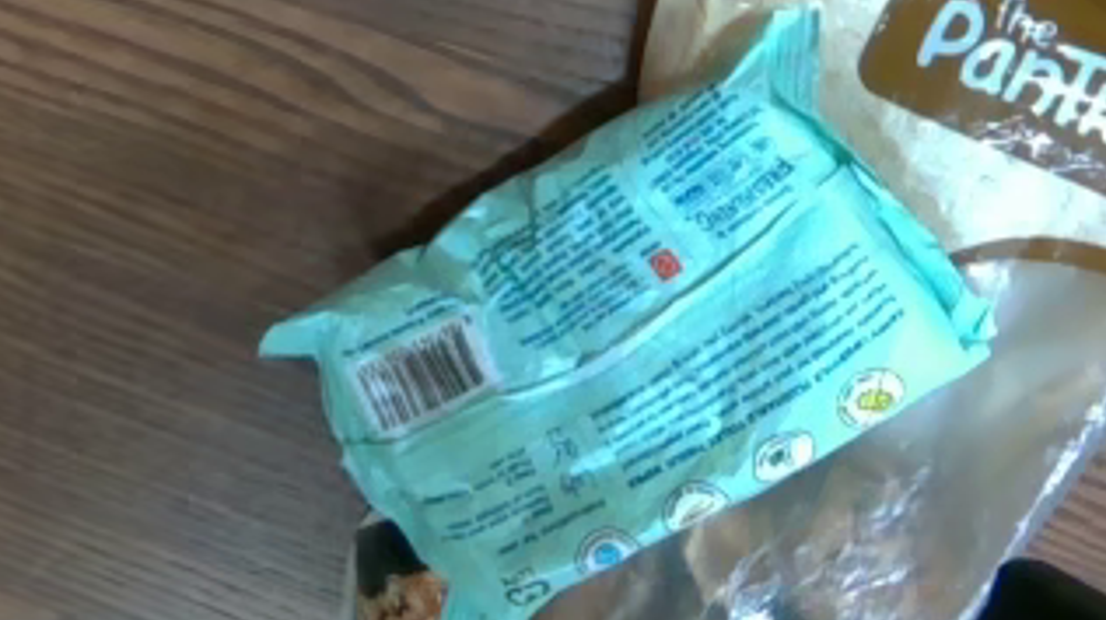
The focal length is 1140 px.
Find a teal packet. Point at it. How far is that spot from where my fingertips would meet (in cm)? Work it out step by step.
Where the fingertips would meet: pixel (405, 613), depth ≈ 9.5 cm
Teal packet: pixel (680, 310), depth ≈ 21.4 cm
Ahead = object depth - fingertip depth = 21.4 - 9.5 = 11.9 cm
Right of the fingertips ≈ 5.1 cm
Down from the fingertips ≈ -1.5 cm
Straight-line distance = √(ahead² + right² + down²) = √(11.9² + 5.1² + (-1.5)²) = 13.0 cm
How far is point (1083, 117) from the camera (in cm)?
20.5
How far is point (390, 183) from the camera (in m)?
0.26
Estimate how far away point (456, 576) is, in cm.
22.8
